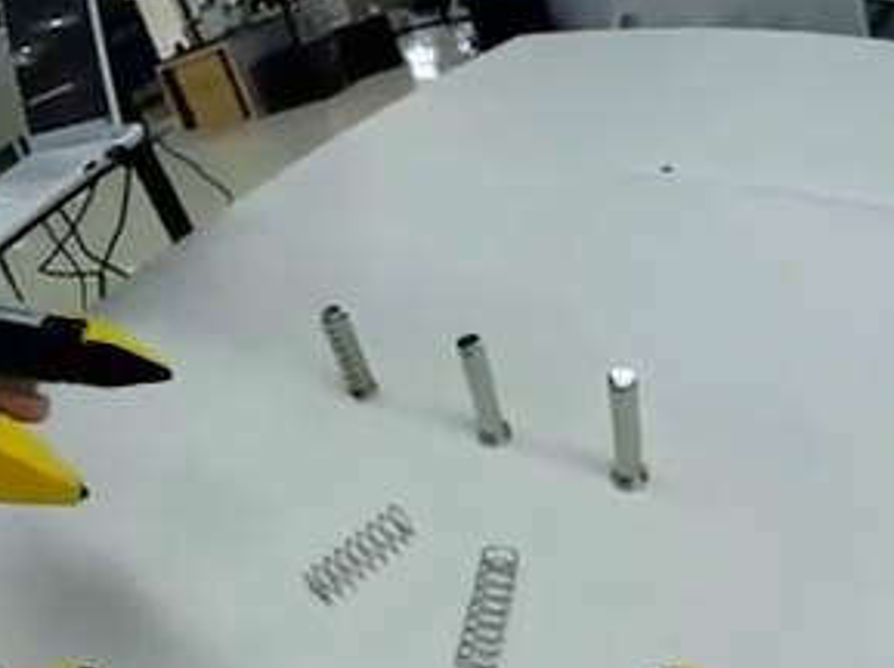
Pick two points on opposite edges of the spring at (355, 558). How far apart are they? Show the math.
Real size ≈ 5.5 cm
Edges: (313, 592), (407, 518)
Size in the image = √((407 - 313)² + (592 - 518)²) = 120 px
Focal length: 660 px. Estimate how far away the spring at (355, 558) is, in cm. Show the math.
Distance from the camera = focal length · real size / size in the image = 660 · 5.5 / 120 = 30.2 cm
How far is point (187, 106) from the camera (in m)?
4.89
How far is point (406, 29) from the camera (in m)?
4.95
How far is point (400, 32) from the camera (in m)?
4.95
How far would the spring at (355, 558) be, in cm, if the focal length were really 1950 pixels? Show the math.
Distance from the camera = focal length · real size / size in the image = 1950 · 5.5 / 120 = 89.4 cm
